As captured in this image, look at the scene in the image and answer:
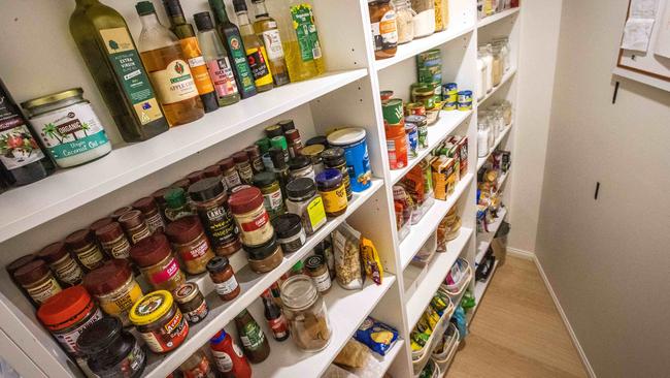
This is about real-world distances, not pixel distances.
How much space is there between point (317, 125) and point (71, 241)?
2.32 ft

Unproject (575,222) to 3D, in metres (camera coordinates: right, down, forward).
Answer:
(1.31, 0.18, 1.76)

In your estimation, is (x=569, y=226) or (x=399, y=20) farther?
(x=569, y=226)

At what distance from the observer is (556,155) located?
195 cm

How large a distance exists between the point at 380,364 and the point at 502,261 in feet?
6.00

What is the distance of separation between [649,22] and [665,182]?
523mm

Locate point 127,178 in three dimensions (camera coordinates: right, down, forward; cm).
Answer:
(-29, -2, 45)

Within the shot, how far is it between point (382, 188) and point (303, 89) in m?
0.40

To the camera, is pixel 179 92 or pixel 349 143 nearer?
pixel 179 92

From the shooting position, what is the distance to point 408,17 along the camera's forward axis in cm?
109

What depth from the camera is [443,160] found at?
1.40 m

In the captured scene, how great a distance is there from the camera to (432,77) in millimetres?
1439

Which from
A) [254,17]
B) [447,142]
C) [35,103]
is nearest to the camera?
[35,103]

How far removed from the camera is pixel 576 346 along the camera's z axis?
1840 mm

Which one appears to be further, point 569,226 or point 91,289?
point 569,226

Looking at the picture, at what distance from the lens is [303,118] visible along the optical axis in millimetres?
1036

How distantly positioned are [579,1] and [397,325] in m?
1.71

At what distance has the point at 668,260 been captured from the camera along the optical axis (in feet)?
3.52

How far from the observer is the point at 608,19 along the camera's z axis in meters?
1.31

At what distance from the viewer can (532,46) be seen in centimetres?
192

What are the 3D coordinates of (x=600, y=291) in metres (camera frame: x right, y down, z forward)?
(1.27, 0.49, 1.54)

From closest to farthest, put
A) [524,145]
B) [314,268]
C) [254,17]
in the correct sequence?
1. [254,17]
2. [314,268]
3. [524,145]

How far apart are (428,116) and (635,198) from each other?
2.74ft
